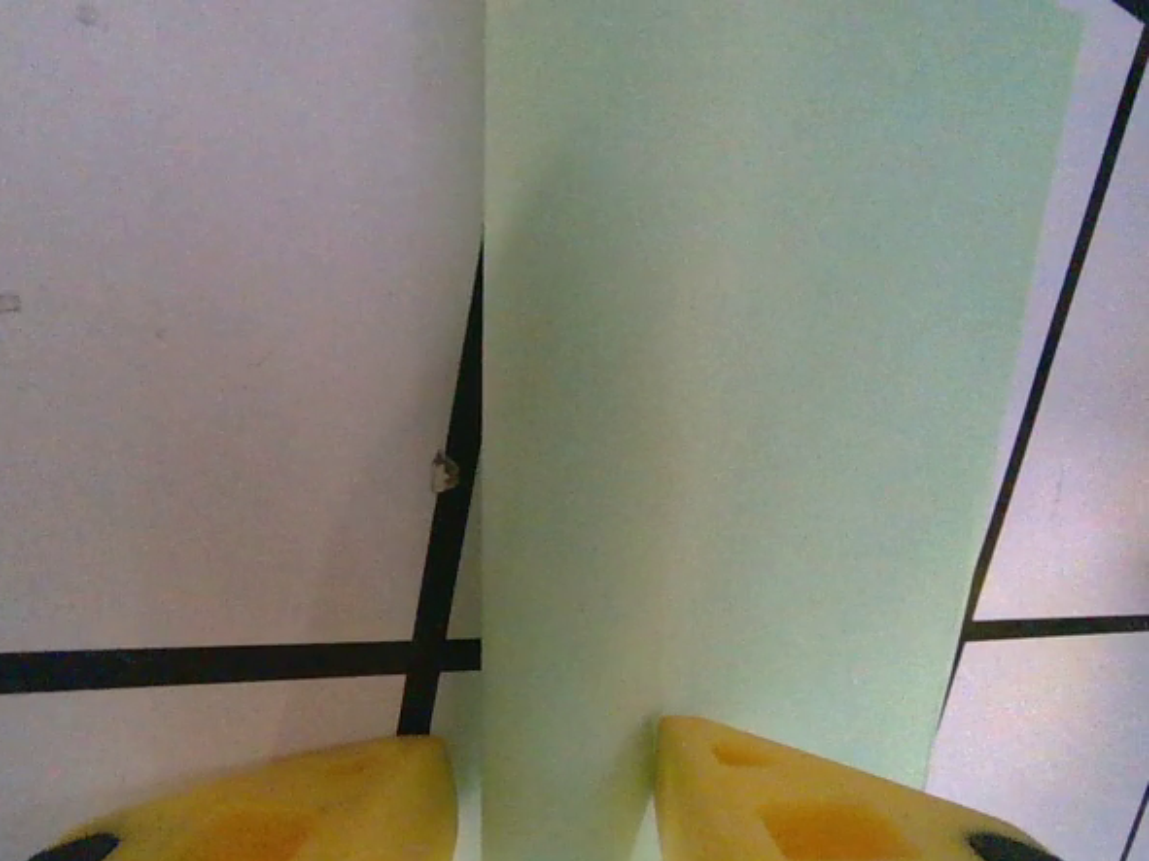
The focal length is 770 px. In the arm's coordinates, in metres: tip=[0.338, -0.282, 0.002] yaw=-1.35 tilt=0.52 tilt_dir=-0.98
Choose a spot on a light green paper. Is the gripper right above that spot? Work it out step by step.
Light green paper: pixel (766, 208)
Going straight down, the gripper lands at: (534, 751)
Gap right in the image ≈ 0.024 m
Gap up in the image ≈ 0.063 m
Image right, in the arm's axes = (cos(yaw), sin(yaw)) = (cos(-1.35), sin(-1.35)) = (0.219, -0.976)
Image up, in the arm's axes = (-sin(yaw), cos(yaw)) = (0.976, 0.219)
Move = gap right × image right + gap up × image up = 0.024 × (0.219, -0.976) + 0.063 × (0.976, 0.219) = (0.067, -0.010) m
New position = tip + move = (0.338, -0.282) + (0.067, -0.010) = (0.405, -0.292) m
Length of the move = √(0.067² + (-0.010)²) = 0.068 m
Lined up (within 0.02 m)? 0.068 ≥ 0.02, so no
